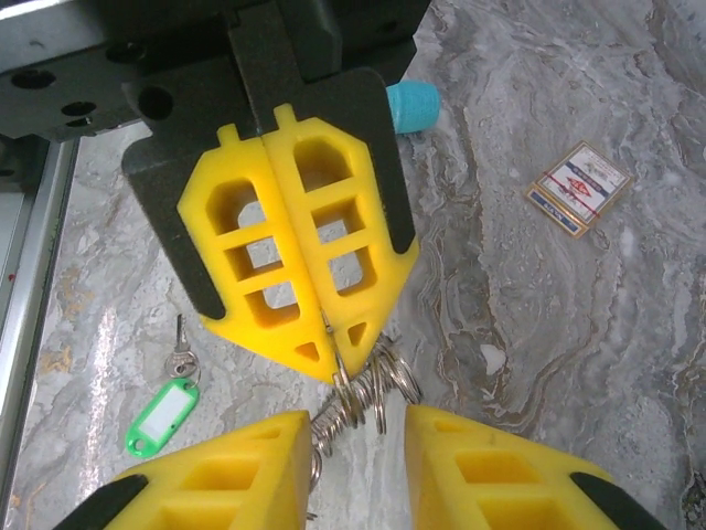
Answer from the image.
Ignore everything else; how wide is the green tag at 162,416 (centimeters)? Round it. 2 cm
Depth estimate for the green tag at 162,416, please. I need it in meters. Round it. 0.25 m
